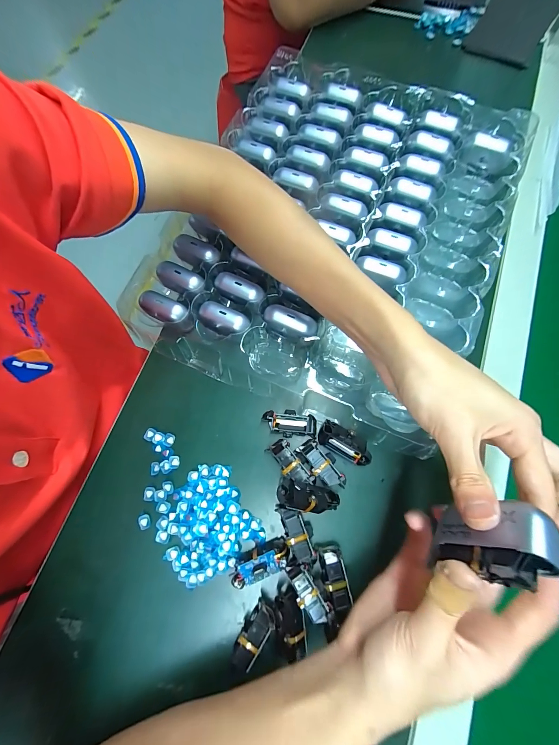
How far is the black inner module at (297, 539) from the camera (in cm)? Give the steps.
Opposite edges: (291, 510), (307, 564)
Actual span ≈ 5.2 cm
Span in the image = sqrt((307 - 291)^2 + (564 - 510)^2) = 56 px
Focal length ≈ 300 px
Depth = focal length * actual span / span in the image = 300 * 5.2 / 56 = 27.9 cm
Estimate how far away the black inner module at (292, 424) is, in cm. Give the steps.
Opposite edges: (262, 420), (316, 422)
Actual span ≈ 5.5 cm
Span in the image = sqrt((316 - 262)^2 + (422 - 420)^2) = 54 px
Depth = focal length * actual span / span in the image = 300 * 5.5 / 54 = 30.6 cm
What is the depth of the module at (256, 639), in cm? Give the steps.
Opposite edges: (272, 603), (233, 666)
Actual span ≈ 6.4 cm
Span in the image = sqrt((272 - 233)^2 + (666 - 603)^2) = 74 px
Depth = focal length * actual span / span in the image = 300 * 6.4 / 74 = 25.9 cm
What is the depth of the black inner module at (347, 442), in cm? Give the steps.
Opposite edges: (319, 429), (371, 458)
Actual span ≈ 5.9 cm
Span in the image = sqrt((371 - 319)^2 + (458 - 429)^2) = 60 px
Depth = focal length * actual span / span in the image = 300 * 5.9 / 60 = 29.5 cm
